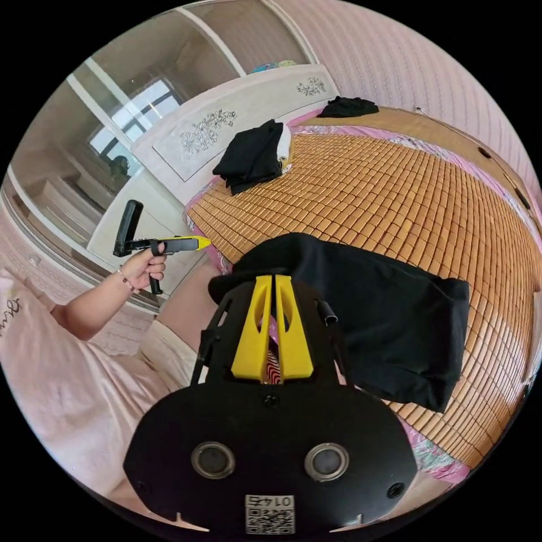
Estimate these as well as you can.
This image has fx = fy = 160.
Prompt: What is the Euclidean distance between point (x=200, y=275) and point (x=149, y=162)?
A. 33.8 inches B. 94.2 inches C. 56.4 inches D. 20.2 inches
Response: A

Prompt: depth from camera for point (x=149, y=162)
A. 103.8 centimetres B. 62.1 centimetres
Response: B

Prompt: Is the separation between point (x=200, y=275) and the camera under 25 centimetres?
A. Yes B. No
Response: B

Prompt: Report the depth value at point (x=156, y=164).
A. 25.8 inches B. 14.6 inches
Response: A

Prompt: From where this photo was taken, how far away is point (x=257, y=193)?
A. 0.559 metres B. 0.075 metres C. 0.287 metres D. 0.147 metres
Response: A

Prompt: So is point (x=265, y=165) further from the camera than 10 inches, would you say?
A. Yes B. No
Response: A

